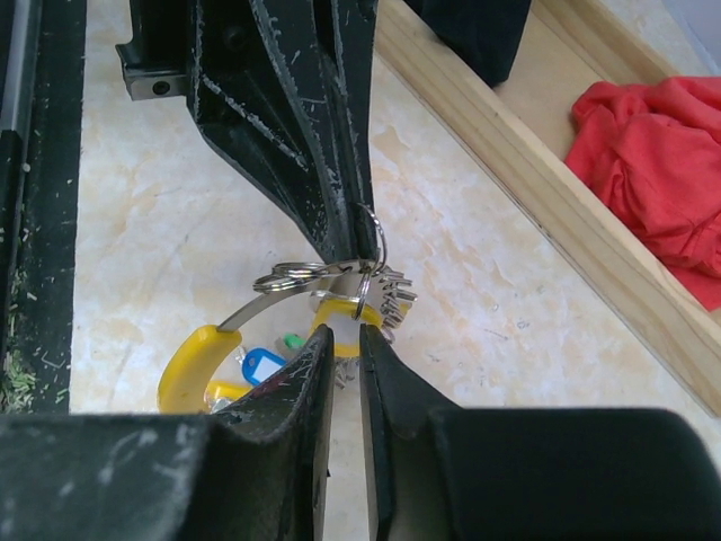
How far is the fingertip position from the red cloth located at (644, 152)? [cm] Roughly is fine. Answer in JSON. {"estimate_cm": 32}
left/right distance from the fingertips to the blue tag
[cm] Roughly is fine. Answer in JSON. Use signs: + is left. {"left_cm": 6}
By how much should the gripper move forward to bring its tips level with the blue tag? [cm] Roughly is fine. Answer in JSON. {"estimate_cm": 5}
